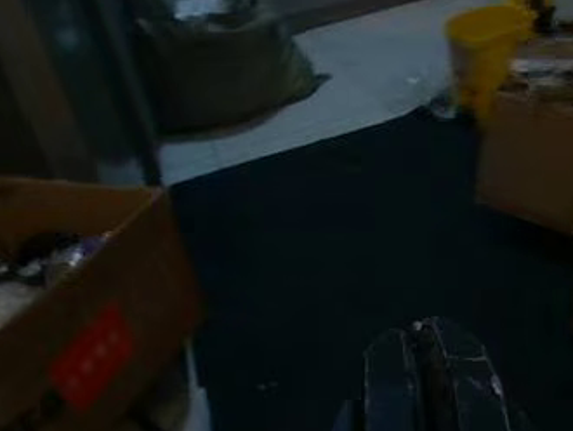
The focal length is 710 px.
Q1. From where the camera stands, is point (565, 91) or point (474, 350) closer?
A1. Point (474, 350)

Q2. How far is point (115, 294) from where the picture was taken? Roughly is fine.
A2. About 0.70m

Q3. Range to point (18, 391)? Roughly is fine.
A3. About 0.61m

